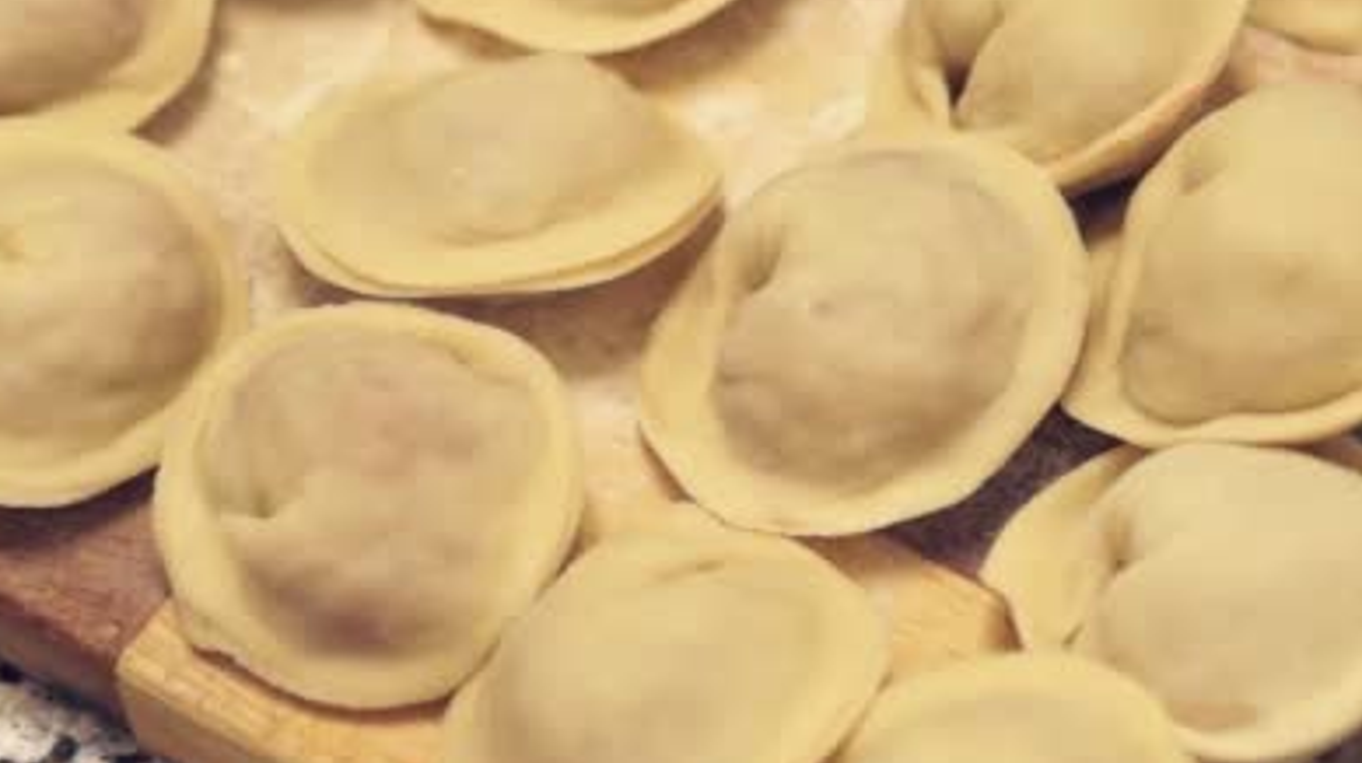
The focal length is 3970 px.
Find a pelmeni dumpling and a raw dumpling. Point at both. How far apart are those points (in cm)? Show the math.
Pelmeni dumpling: pixel (1300, 271), depth ≈ 36.2 cm
Raw dumpling: pixel (491, 180), depth ≈ 37.9 cm
Difference in the image plane ≈ 7.6 cm
Depth difference = 37.9 - 36.2 = 1.7 cm
Distance = √(difference in the image plane² + depth difference²) = √(7.6² + 1.7²) = 7.8 cm
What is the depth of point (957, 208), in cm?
37.2
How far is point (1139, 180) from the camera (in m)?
0.391
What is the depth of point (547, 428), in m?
0.367
